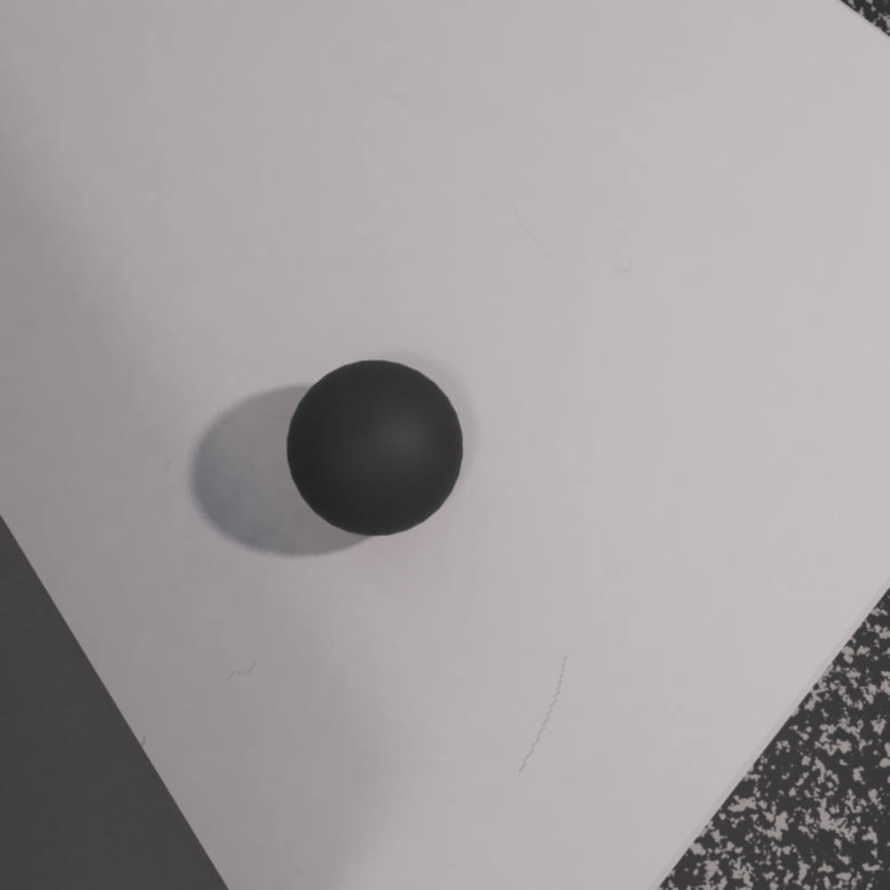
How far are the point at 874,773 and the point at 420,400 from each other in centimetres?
76.6

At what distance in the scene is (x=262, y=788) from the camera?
1.108 ft

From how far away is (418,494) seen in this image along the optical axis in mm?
319

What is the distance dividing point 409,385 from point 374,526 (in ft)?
0.104

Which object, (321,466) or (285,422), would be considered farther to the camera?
(285,422)

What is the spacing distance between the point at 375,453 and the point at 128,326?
0.273 ft

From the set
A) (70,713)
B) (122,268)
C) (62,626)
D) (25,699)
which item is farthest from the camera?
(122,268)

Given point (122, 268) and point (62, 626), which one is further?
point (122, 268)

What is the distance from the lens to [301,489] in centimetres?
32.5

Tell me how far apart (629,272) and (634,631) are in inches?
3.44

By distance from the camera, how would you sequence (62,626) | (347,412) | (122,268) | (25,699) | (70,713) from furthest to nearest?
(122,268)
(62,626)
(347,412)
(70,713)
(25,699)

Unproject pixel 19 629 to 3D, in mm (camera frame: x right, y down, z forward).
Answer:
(-85, 37, 295)

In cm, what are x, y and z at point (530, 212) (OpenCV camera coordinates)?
(2.1, -5.8, 36.5)

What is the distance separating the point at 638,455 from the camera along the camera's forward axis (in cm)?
35.3

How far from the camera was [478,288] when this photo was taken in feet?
1.184

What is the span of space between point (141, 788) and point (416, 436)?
9.5 cm

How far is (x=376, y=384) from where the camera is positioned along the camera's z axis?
31.8cm

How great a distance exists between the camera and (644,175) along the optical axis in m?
0.366

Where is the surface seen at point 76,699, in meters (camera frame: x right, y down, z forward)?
(-0.076, 0.053, 0.306)

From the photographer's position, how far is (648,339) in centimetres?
35.8

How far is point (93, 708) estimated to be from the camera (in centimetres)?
31.6

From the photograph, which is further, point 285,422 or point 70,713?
point 285,422

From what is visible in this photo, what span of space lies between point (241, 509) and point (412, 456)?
0.183ft
